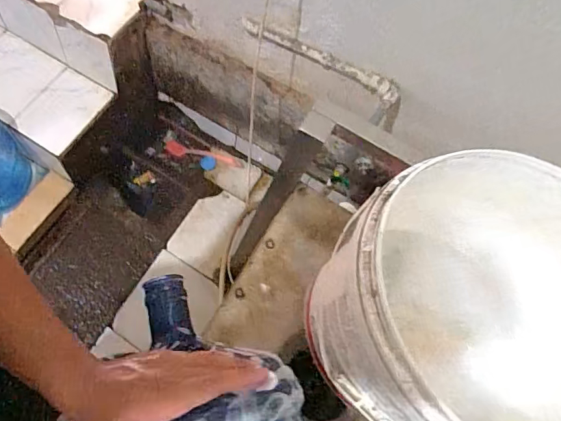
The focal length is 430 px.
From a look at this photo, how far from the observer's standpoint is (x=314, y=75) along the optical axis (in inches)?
44.26

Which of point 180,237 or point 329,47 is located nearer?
point 329,47

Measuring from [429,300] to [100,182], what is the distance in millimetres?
1096

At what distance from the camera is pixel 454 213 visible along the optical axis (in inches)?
25.93

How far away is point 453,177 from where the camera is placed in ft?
2.083

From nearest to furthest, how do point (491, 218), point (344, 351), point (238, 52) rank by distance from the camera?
1. point (344, 351)
2. point (491, 218)
3. point (238, 52)

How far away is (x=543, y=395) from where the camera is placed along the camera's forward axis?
57.7 cm

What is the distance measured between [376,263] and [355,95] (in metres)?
0.745

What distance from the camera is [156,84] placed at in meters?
1.396

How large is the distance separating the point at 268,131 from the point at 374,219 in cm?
95.4

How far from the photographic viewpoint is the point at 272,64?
3.792 feet

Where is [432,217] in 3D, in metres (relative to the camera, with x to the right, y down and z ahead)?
(0.213, 0.006, 0.678)

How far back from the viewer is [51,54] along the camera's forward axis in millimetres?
1271

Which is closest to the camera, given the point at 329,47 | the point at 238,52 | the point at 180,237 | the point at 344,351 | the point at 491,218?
the point at 344,351

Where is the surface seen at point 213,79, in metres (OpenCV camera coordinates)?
(-0.204, -0.402, 1.273)

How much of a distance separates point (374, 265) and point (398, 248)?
10.70 inches

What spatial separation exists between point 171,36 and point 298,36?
41.4 cm

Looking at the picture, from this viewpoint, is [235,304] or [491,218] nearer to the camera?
[491,218]

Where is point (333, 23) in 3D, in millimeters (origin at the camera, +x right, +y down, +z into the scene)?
(123, -436, 997)

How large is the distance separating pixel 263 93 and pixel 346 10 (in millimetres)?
355

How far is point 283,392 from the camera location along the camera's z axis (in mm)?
469

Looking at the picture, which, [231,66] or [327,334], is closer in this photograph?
[327,334]

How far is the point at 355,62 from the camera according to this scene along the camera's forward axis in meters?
1.042
